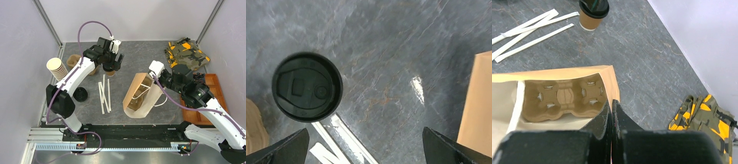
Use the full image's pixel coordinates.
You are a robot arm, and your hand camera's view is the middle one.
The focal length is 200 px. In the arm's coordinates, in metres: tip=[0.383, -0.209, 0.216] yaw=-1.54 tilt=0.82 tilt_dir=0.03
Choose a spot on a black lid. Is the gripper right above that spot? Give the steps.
Black lid: at (307, 87)
Going straight down, the gripper lands at: (366, 111)
Gap right in the picture ≈ -0.070 m
Gap up in the picture ≈ 0.038 m
Picture right, in the arm's axes = (cos(yaw), sin(yaw)) = (cos(-1.54), sin(-1.54)) = (0.031, -1.000)
Picture up, in the arm's axes = (-sin(yaw), cos(yaw)) = (1.000, 0.031)
Move = gap right × picture right + gap up × picture up = -0.070 × (0.031, -1.000) + 0.038 × (1.000, 0.031) = (0.036, 0.071) m
New position = tip + move = (0.383, -0.209) + (0.036, 0.071) = (0.419, -0.138) m
Distance to move = √(0.036² + 0.071²) = 0.080 m
Lined up (within 0.02 m)? 0.080 ≥ 0.02, so no
